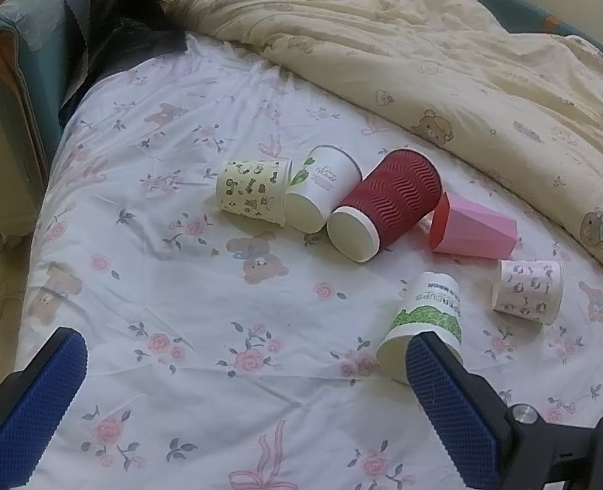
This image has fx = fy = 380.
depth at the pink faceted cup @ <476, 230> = 38 centimetres
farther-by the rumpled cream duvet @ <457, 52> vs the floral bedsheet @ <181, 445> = 51 centimetres
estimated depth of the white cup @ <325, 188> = 38 centimetres
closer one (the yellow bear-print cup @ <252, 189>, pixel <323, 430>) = pixel <323, 430>
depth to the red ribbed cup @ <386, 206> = 37 centimetres
